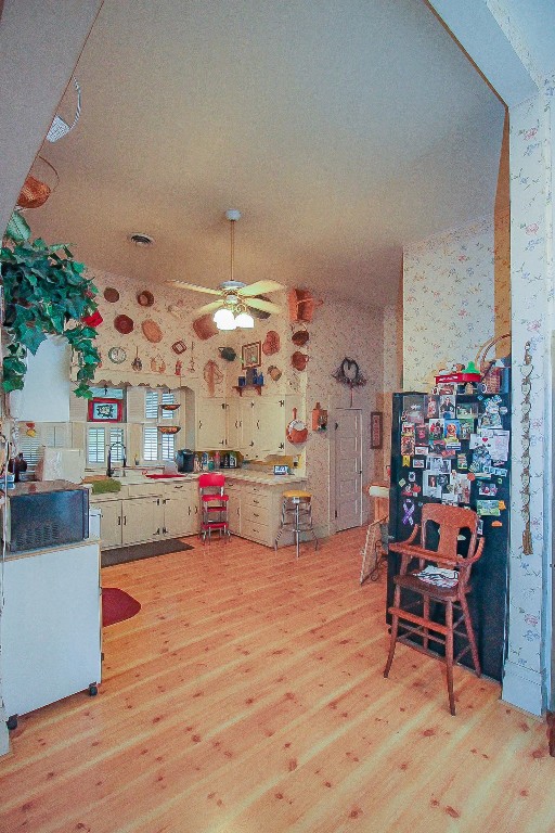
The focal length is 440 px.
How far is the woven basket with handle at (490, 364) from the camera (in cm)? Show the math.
Opposite edges: (510, 332), (482, 391)
Physical size ≈ 39.7 cm
Apparent size = √((510 − 482)² + (391 − 332)²) = 65 px
Depth = focal length × physical size / apparent size = 440 × 39.7 / 65 = 268.7 cm
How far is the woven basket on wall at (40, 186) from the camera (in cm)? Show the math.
Opposite edges: (46, 159), (21, 209)
Physical size ≈ 28.2 cm
Apparent size = √((46 − 21)² + (209 − 159)²) = 56 px
Depth = focal length × physical size / apparent size = 440 × 28.2 / 56 = 221.6 cm
